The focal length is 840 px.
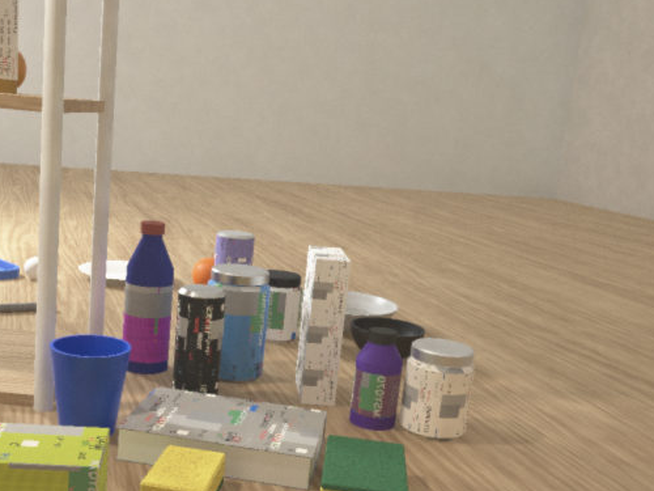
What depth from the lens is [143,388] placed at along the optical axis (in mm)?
981

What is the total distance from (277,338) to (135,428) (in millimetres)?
472

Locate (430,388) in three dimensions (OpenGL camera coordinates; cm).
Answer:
(11.1, -15.3, -90.7)

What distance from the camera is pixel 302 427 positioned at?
82.5 cm

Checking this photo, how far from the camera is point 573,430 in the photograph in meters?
1.01

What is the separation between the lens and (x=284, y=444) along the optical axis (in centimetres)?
77.7

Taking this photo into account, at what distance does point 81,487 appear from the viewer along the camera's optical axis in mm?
602

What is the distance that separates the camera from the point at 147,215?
2437 mm

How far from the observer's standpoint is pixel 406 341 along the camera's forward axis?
1175 mm

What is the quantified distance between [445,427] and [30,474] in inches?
18.49

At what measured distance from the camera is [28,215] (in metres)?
2.21

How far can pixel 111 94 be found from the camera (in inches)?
41.91

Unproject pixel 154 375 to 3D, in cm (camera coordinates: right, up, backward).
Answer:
(-21.4, -16.1, -103.3)

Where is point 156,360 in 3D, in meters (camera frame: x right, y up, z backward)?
(-0.213, -0.143, -1.034)
